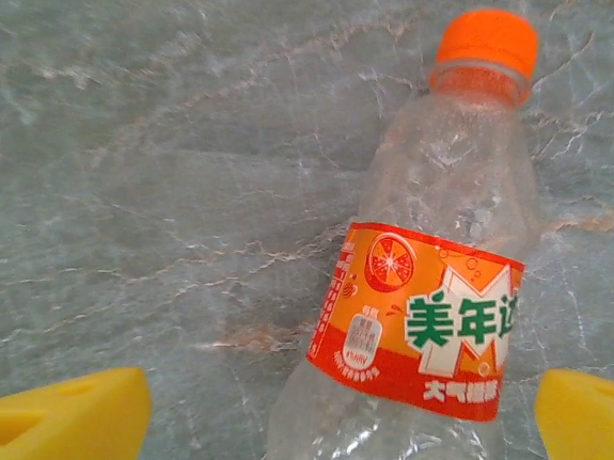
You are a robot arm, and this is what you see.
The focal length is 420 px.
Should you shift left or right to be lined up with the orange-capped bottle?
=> The orange-capped bottle lies to the gripper's right.
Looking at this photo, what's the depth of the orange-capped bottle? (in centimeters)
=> From the viewpoint of this photo, the orange-capped bottle is 10.1 cm away.
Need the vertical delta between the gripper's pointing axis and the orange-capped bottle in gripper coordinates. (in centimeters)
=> The TCP, moving up or down in the tool frame to center on the orange-capped bottle, needs to go 0.9 cm down.
